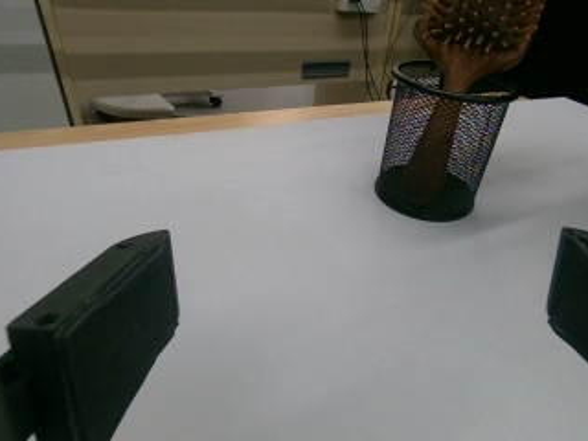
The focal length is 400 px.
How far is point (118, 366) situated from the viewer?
2.79 inches

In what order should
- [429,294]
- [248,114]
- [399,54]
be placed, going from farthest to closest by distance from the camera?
[399,54]
[248,114]
[429,294]

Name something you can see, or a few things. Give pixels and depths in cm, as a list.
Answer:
- cup (443, 138): 26.4 cm

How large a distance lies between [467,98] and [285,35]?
1.340m

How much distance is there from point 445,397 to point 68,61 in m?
1.396

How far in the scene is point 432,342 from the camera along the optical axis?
0.205 m

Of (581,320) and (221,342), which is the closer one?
(581,320)

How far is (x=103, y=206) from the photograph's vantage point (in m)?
0.294

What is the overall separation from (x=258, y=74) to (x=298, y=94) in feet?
2.399

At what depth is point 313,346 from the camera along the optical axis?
201 mm

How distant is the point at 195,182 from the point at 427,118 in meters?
0.184

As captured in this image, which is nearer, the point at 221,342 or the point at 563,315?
the point at 563,315

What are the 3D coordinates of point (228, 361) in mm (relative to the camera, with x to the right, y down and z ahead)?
(-31, 67, 192)

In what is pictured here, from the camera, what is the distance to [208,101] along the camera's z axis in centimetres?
212.9

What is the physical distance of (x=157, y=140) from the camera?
389 millimetres

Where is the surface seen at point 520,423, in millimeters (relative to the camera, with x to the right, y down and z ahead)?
(101, 90, 170)

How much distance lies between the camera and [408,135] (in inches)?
10.98

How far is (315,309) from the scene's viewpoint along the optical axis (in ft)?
0.724
